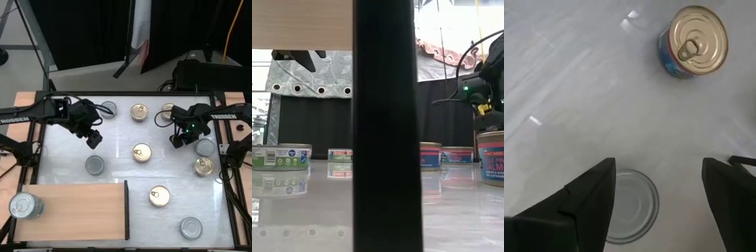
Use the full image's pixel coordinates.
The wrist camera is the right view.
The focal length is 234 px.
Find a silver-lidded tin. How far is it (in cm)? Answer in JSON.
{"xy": [630, 205], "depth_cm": 26.8}
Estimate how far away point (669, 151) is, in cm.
32.3
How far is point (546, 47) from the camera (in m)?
0.271
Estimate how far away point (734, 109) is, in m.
0.362
